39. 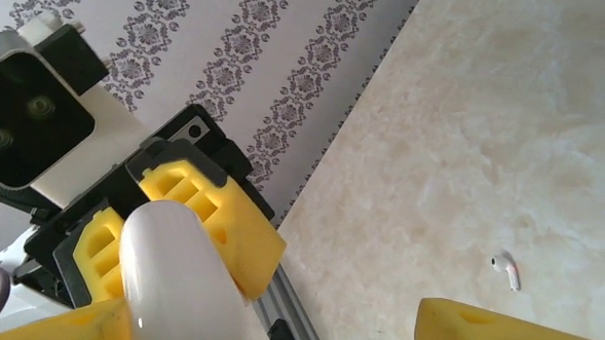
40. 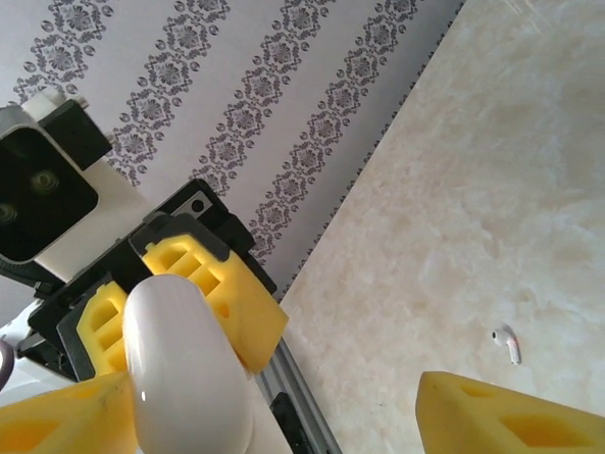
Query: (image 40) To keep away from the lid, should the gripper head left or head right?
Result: right
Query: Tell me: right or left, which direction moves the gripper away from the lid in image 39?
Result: right
